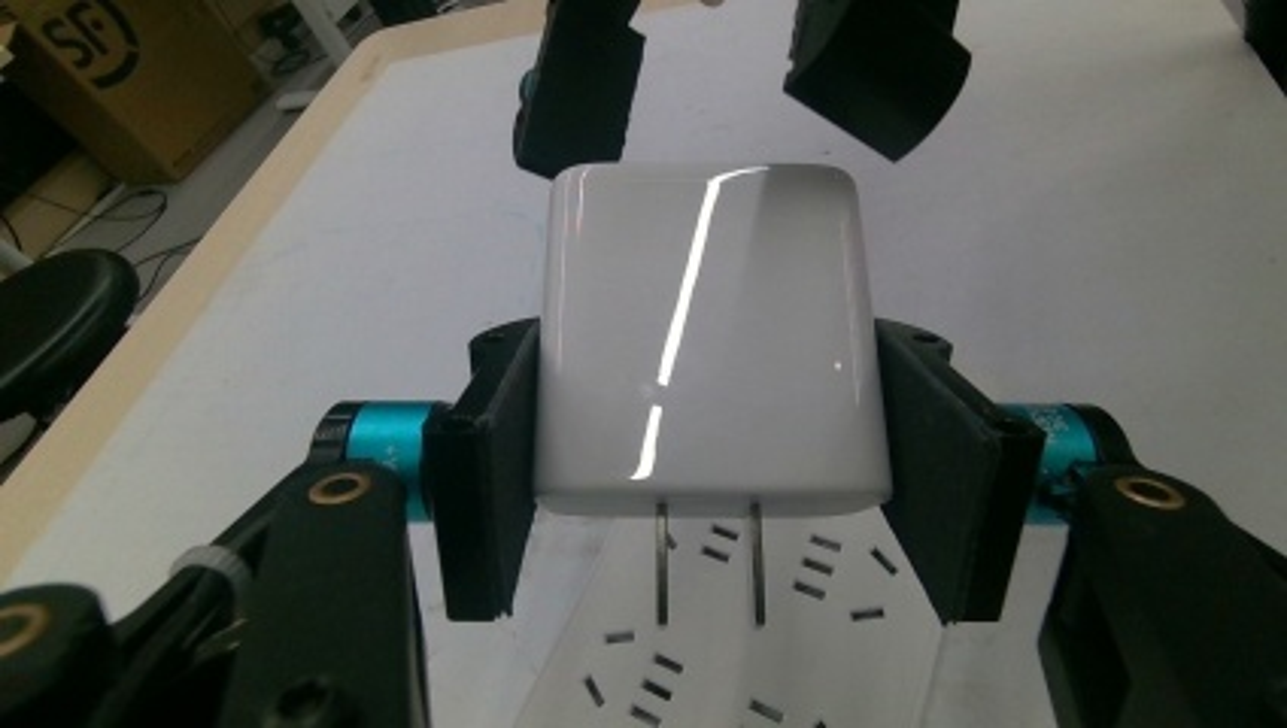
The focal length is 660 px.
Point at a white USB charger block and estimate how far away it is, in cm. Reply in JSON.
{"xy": [711, 344], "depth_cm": 9.5}
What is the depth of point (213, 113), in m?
2.66
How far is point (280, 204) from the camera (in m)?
0.43
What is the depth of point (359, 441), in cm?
8.1
